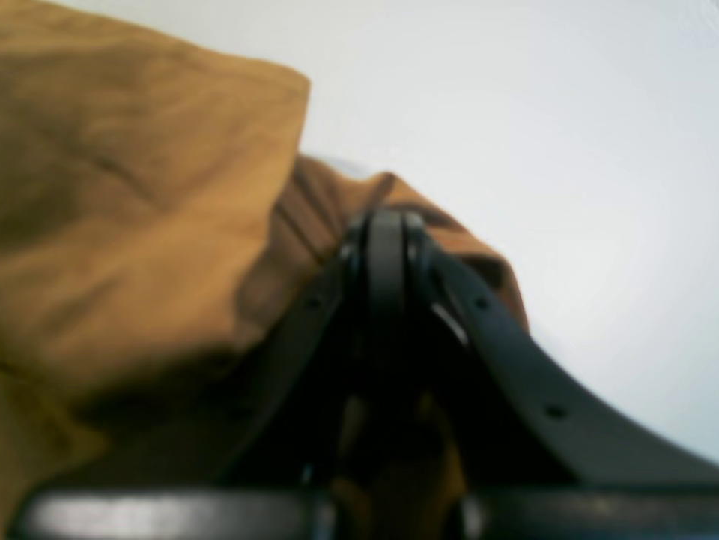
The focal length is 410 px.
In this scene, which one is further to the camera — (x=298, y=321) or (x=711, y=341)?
(x=711, y=341)

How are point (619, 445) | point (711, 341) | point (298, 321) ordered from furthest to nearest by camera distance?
point (711, 341) > point (298, 321) > point (619, 445)

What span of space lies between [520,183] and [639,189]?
62mm

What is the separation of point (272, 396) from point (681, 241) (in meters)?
0.192

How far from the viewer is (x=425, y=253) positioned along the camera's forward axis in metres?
0.096

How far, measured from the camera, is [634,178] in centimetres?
18.8

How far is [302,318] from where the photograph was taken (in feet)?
0.264

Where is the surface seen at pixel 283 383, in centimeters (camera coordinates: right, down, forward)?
(-1.2, 1.8, 6.5)

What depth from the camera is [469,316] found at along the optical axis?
7.6 centimetres

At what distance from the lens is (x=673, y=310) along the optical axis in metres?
0.149

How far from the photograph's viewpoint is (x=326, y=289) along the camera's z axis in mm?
89

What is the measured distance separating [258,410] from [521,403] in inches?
1.46

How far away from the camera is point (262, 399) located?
0.061 meters

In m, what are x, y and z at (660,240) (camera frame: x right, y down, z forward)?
(0.131, -0.013, 0.168)

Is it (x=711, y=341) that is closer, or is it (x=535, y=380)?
(x=535, y=380)

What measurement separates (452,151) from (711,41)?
0.925 feet

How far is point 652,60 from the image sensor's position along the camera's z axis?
257mm
